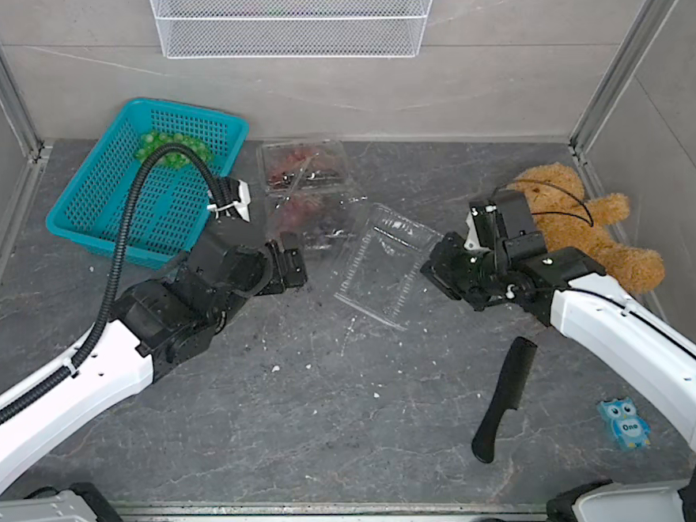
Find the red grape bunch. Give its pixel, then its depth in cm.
(308, 170), 108.4 cm
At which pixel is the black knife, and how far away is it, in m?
(482, 445), 0.840 m
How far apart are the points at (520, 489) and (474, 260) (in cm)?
35.2
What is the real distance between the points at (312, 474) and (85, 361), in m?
0.465
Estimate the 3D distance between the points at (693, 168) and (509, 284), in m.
0.569
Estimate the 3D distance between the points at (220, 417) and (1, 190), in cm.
67.8
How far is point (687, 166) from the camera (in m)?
0.969
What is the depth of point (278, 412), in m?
0.876
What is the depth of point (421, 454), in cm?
83.6
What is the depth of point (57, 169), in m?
1.190
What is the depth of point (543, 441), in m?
0.850
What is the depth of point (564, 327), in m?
0.584
